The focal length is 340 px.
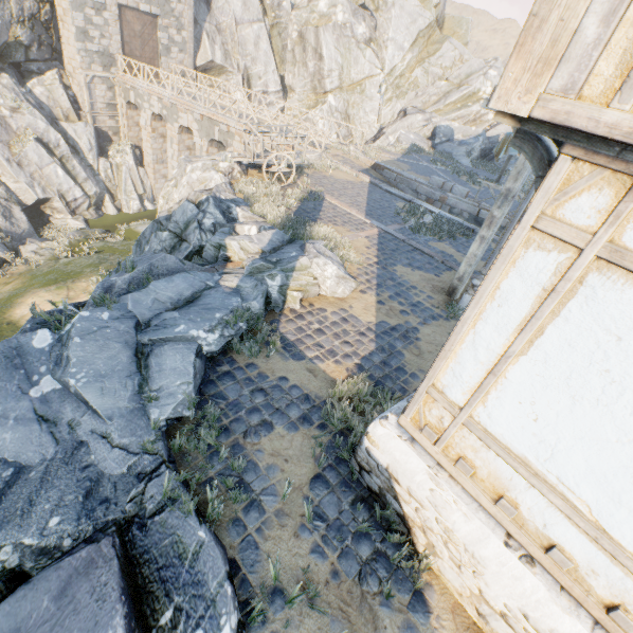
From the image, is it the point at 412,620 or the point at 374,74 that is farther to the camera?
the point at 374,74

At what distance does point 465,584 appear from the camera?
3386 millimetres

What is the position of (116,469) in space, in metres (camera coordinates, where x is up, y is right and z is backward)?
(-1.61, -2.11, -3.58)

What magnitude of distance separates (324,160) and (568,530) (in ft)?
55.5

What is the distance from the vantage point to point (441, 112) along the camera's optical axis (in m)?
30.6

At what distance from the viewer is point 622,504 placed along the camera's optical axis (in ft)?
7.96

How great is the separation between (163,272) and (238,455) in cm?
402

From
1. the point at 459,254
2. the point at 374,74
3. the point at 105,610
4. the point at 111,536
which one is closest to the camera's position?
the point at 105,610

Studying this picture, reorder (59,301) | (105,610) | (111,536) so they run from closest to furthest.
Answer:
1. (105,610)
2. (111,536)
3. (59,301)

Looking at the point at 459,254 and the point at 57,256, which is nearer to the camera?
the point at 459,254

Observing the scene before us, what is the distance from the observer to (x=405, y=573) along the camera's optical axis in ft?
11.8

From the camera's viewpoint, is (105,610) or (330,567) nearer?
(105,610)

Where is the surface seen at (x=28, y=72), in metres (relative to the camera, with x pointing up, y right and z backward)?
(15.75, -18.60, -21.46)

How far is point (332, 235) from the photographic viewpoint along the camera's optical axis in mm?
9529

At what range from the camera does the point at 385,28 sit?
3145cm

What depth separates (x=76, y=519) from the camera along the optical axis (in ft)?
10.0

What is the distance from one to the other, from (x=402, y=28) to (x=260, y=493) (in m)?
41.1

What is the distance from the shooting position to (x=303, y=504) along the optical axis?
3901 millimetres

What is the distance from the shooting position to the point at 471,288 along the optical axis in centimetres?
774

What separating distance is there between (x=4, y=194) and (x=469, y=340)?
88.9ft

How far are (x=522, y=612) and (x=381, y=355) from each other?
3.82 meters

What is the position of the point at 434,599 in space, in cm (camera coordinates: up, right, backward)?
(-285, 119, -347)

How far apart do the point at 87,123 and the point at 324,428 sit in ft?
94.5
